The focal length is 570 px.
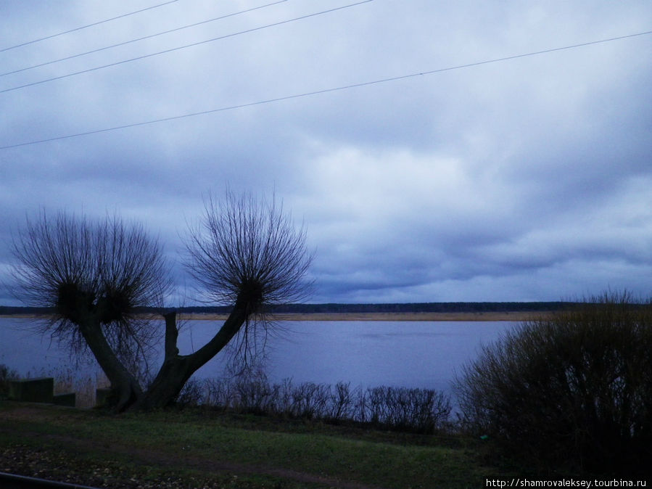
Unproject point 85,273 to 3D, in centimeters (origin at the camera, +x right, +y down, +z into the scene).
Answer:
(-733, 87, 1729)

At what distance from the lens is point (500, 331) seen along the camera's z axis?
36.9 ft

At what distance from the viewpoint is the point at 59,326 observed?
59.4 ft

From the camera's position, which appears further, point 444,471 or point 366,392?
point 366,392

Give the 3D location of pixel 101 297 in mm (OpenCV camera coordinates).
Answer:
(-6922, 1621, 17473)

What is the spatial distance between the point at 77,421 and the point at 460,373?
13178 millimetres

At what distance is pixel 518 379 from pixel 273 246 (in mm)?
8473

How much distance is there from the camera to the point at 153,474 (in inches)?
344

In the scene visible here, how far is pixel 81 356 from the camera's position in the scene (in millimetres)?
23912

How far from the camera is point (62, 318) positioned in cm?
1772

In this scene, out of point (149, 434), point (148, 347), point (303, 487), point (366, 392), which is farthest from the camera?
point (148, 347)

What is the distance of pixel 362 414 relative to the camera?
15.0m

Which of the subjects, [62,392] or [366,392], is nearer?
[366,392]

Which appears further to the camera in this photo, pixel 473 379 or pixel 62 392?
pixel 62 392

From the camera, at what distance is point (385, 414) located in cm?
1460

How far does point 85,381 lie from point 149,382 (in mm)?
7095

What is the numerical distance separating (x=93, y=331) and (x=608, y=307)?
13829 millimetres

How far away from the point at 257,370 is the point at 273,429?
17.3 ft

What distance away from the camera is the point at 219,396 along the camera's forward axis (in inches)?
666

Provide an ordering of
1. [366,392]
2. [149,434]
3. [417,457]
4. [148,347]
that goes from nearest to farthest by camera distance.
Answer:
[417,457] < [149,434] < [366,392] < [148,347]

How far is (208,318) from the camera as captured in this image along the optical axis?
19049 mm

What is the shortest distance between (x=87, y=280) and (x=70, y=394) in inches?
166

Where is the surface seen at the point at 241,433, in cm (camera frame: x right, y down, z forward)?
(-179, 399, 1197)
